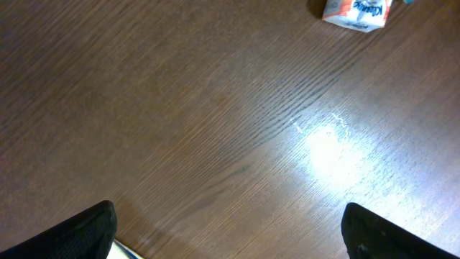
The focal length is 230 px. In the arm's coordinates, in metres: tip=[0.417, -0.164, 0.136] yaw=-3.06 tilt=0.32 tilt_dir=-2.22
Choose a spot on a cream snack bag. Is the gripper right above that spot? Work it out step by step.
Cream snack bag: at (356, 14)
Going straight down, the gripper lands at: (197, 136)
Error right in the image ≈ 0.139 m
Error up in the image ≈ 0.113 m
Image right, in the arm's axes = (cos(yaw), sin(yaw)) = (cos(-3.06), sin(-3.06)) = (-0.997, -0.082)
Image up, in the arm's axes = (-sin(yaw), cos(yaw)) = (0.082, -0.997)
Move = error right × image right + error up × image up = 0.139 × (-0.997, -0.082) + 0.113 × (0.082, -0.997) = (-0.129, -0.124) m
Target = tip + move = (0.417, -0.164) + (-0.129, -0.124) = (0.288, -0.288) m
Distance to move = √((-0.129)² + (-0.124)²) = 0.179 m
Lined up (within 0.02 m)? 0.179 ≥ 0.02, so no
